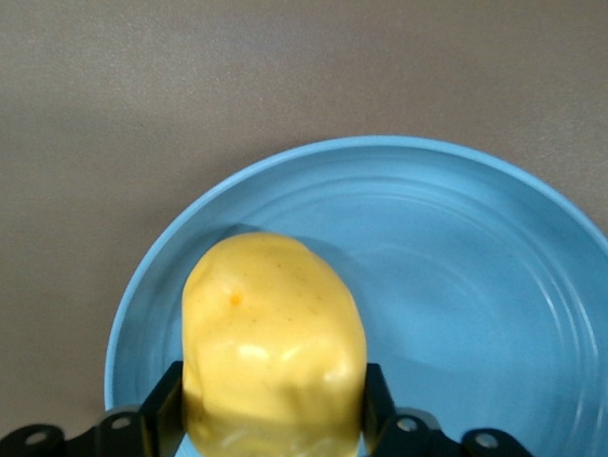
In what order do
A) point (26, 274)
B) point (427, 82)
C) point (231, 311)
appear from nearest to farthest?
point (231, 311) → point (427, 82) → point (26, 274)

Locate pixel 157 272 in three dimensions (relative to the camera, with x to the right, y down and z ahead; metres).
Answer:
(-0.055, 0.017, 0.156)

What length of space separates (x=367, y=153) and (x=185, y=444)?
140mm

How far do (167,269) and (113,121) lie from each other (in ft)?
0.203

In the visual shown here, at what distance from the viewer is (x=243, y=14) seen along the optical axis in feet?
0.503

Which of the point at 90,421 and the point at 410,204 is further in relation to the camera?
the point at 90,421

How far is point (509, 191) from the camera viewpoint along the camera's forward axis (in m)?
0.147

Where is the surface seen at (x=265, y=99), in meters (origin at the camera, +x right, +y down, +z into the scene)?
(-0.015, -0.049, 0.158)

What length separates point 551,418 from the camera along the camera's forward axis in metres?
0.165

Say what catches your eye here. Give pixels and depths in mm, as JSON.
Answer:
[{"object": "potato", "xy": [271, 338], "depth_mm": 122}, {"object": "plate", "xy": [476, 283], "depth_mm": 161}]

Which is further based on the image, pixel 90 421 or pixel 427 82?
pixel 90 421

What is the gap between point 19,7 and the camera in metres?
0.157

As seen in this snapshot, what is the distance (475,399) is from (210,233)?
0.126 m

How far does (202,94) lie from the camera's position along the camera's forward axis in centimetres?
15.9

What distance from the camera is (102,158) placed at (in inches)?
6.50

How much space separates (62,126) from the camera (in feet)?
0.538

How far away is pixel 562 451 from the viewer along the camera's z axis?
0.164 meters

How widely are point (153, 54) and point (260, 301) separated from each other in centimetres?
10.3
